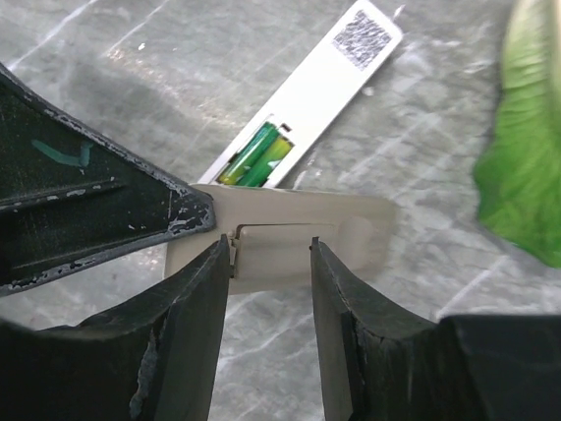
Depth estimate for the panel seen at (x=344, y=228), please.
Relative to the camera, the panel seen at (x=344, y=228) sits at a depth of 19.5 cm.
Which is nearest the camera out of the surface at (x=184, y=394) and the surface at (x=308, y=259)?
Of the surface at (x=184, y=394) and the surface at (x=308, y=259), the camera is closer to the surface at (x=184, y=394).
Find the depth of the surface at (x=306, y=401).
In camera coordinates, the surface at (x=306, y=401) has a depth of 24.2 cm.
